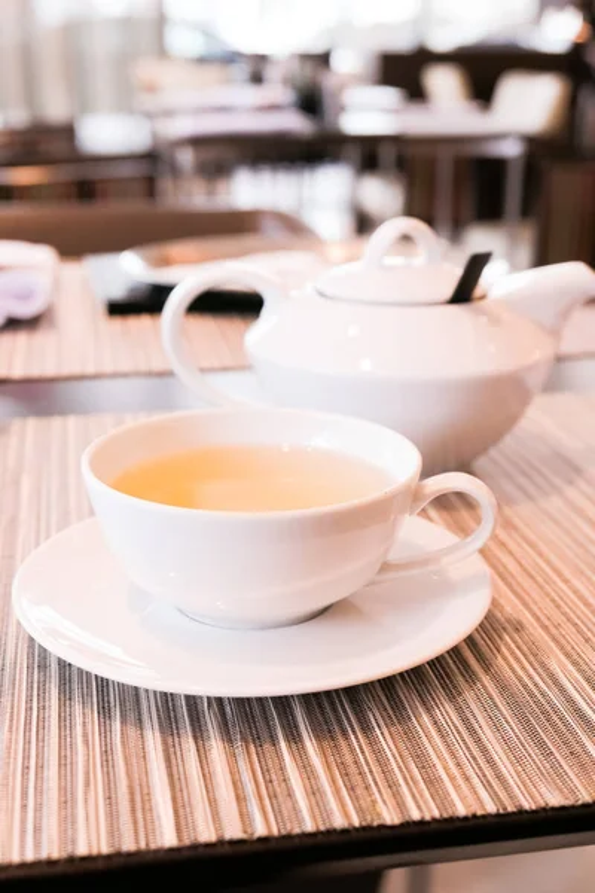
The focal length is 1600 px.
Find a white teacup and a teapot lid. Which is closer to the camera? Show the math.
White teacup: at (267, 541), depth ≈ 50.7 cm
Teapot lid: at (394, 271), depth ≈ 68.7 cm
Compare the depths: 50.7 < 68.7
Closer: white teacup
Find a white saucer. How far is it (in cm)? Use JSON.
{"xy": [232, 657], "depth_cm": 51.8}
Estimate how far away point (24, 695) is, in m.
0.52
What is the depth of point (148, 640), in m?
0.53
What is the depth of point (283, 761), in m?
0.49
